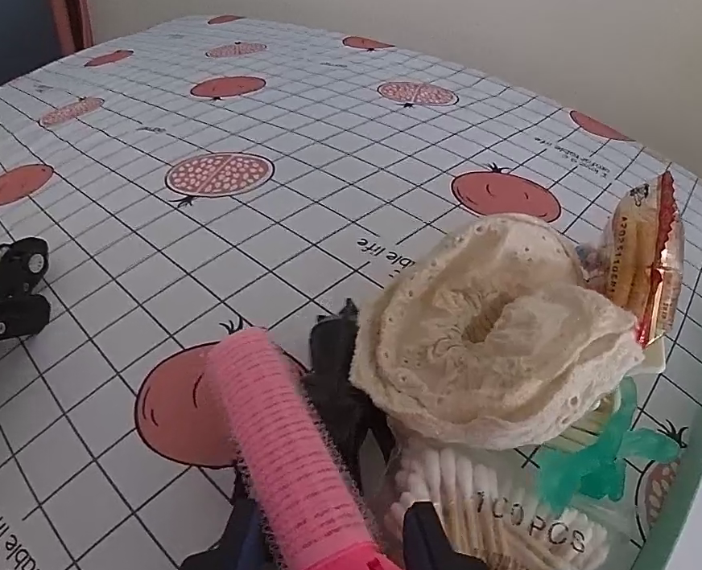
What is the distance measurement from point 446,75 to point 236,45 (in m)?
0.265

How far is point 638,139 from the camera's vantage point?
0.440 metres

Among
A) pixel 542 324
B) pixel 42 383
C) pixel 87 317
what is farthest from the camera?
pixel 87 317

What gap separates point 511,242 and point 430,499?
7.9cm

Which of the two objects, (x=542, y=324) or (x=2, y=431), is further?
(x=2, y=431)

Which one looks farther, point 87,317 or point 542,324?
point 87,317

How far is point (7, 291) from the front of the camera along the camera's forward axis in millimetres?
177

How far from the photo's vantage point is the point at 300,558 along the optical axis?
9.7 centimetres

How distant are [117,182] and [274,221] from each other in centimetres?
12.8

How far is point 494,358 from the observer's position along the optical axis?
12.6 centimetres

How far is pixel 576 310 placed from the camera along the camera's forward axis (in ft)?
0.402

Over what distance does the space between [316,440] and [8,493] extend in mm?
127

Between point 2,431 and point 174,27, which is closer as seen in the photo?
point 2,431

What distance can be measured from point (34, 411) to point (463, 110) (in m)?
0.381

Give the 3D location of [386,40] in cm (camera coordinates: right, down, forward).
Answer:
(5.0, -33.1, 60.8)

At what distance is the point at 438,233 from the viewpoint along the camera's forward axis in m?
0.263

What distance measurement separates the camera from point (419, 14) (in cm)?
55.6

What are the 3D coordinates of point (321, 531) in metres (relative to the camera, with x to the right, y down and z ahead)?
(-0.006, 0.054, 0.100)

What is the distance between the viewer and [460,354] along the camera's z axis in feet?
0.462

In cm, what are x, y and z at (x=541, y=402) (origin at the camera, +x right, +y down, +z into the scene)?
(4.6, 2.7, 11.1)

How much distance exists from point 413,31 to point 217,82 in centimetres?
27.1

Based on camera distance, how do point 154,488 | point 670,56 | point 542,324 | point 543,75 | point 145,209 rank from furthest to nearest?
point 543,75 → point 670,56 → point 145,209 → point 154,488 → point 542,324

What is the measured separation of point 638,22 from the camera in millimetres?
382
